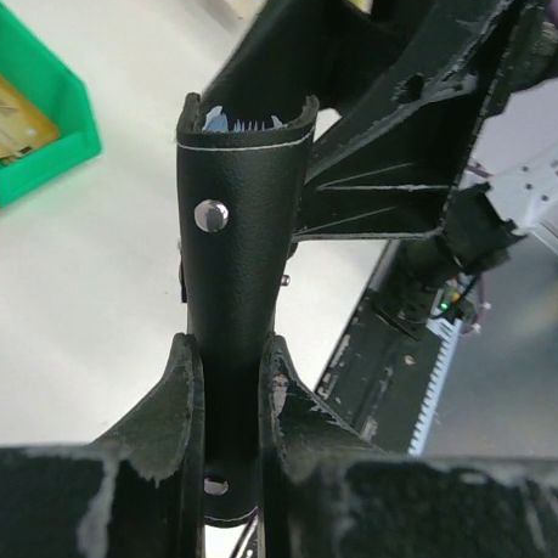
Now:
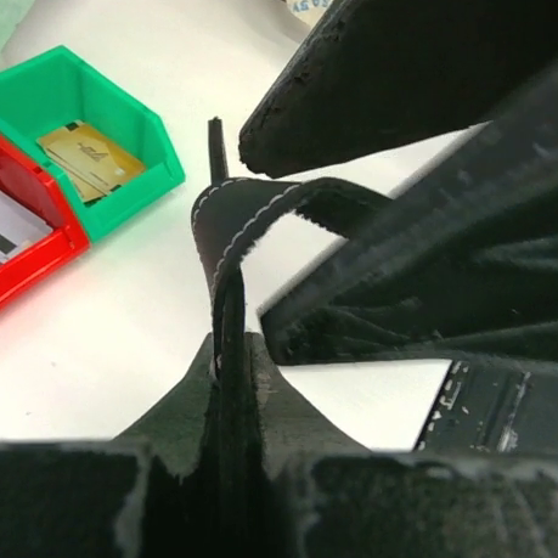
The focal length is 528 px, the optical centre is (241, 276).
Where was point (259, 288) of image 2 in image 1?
[166, 273]
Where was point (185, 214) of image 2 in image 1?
[97, 187]
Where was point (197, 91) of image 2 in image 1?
[116, 56]
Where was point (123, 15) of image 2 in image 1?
out of view
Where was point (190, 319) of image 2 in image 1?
[96, 297]
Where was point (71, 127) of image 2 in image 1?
out of view
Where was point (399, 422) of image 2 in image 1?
hidden
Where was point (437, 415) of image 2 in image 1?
hidden
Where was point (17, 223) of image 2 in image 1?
out of view
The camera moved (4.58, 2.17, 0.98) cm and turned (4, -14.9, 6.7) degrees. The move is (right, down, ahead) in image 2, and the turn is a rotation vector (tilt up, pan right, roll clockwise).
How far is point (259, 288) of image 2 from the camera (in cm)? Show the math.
Match in image 1: (166, 273)
Lens distortion: small
Corrected for the turn = (166, 273) rotated by (-4, 14.9, -6.7) degrees = (306, 311)
Parallax in x = 306 - 259 = 47 px
Pixels from centre = 306 - 241 = 65 px
Depth = (focal length × move right - pixels from centre × move ahead) / parallax = (528 × 4.58 - 65 × 0.98) / 47 = (2418.24 - 63.7) / 47 = 2354.54 / 47 = 50.1 cm
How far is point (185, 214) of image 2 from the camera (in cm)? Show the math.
Match in image 1: (97, 187)
Lens distortion: small
Corrected for the turn = (97, 187) rotated by (-4, 14.9, -6.7) degrees = (231, 236)
Parallax in x = 231 - 185 = 46 px
Pixels from centre = 231 - 241 = -10 px
Depth = (focal length × move right - pixels from centre × move ahead) / parallax = (528 × 4.58 - (-10) × 0.98) / 46 = (2418.24 - (-9.8)) / 46 = 2428.04 / 46 = 52.8 cm
